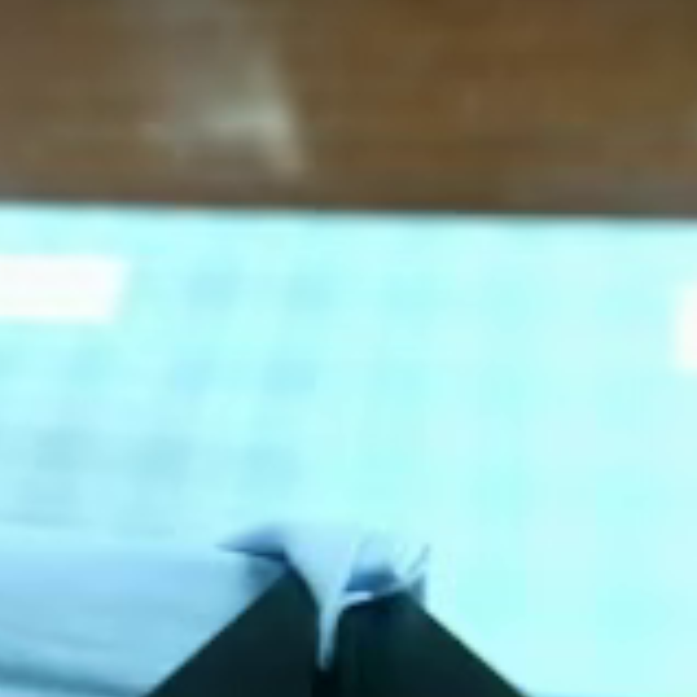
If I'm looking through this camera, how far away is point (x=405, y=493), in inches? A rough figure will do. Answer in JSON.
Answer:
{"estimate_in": 26}
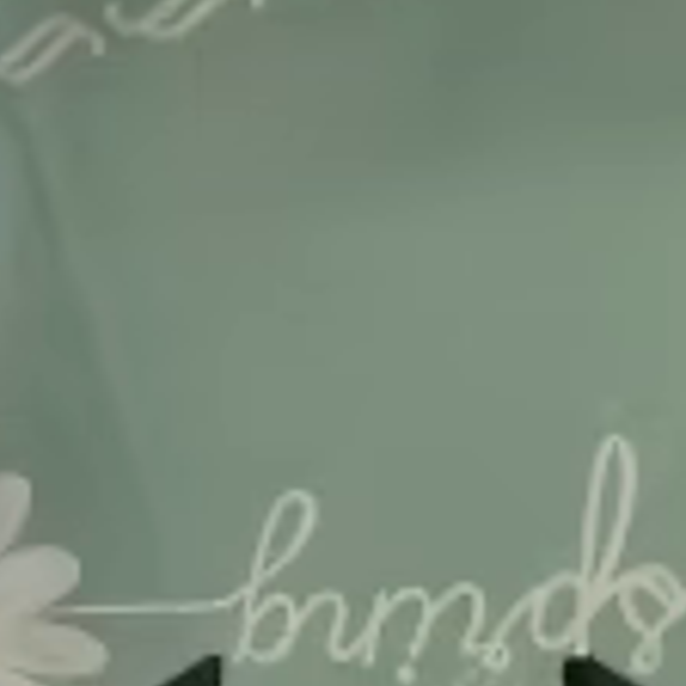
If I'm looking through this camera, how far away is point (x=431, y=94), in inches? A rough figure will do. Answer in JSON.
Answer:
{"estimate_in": 9}
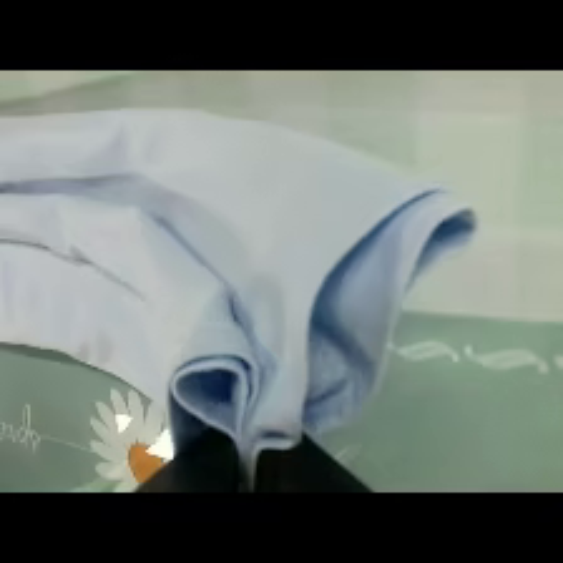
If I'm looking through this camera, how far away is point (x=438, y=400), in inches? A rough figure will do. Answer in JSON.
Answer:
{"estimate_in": 11}
